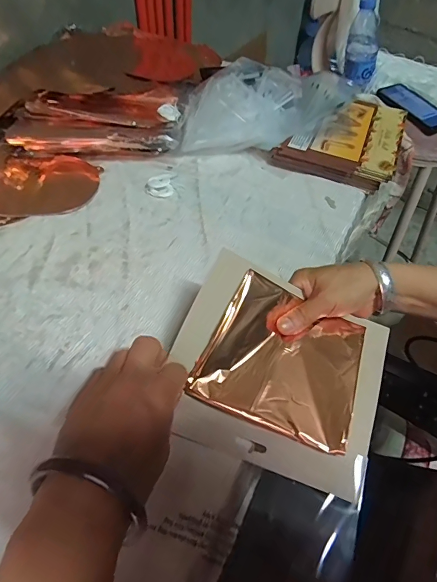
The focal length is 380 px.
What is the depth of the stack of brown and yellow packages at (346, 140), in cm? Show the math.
Edge pixels: (272, 150), (401, 150)
Actual size: about 21.1 cm
Size in the image = 401 - 272 = 129 px
Distance = focal length * actual size / size in the image = 380 * 21.1 / 129 = 62.2 cm
